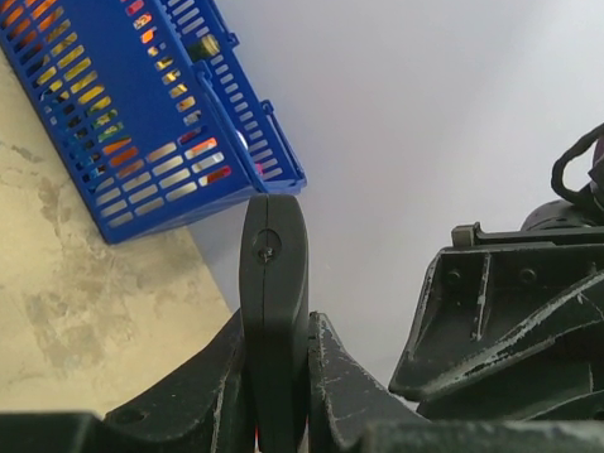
Prompt: From the camera's point of view, how much farther is the spot at pixel (148, 255) than the spot at pixel (210, 444)? [m] A rough figure will do.
Response: 0.59

Prompt: What's the distance to the spot at pixel (186, 244) from the camera position? [m] A rough figure will do.
Response: 0.78

Prompt: Am I right that the spot at pixel (471, 411) is closer to the camera than the spot at pixel (96, 61), or not?
Response: yes

Prompt: Nearer to camera: the spot at pixel (578, 102), or the spot at pixel (158, 20)?
Response: spot at pixel (158, 20)

